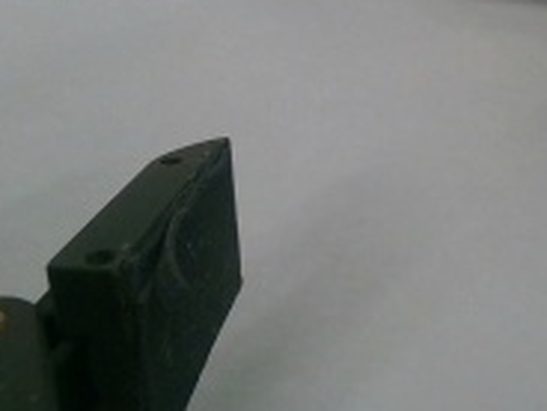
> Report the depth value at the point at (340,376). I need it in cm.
It's about 14.5 cm away.
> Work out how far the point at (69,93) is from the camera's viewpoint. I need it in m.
Maybe 0.167 m.
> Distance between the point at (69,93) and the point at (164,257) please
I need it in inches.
Somewhere around 4.1 in.
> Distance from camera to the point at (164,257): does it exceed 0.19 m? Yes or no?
no
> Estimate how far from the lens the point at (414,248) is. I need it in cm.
The depth is 16.7 cm.
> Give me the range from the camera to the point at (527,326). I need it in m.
About 0.163 m from the camera.
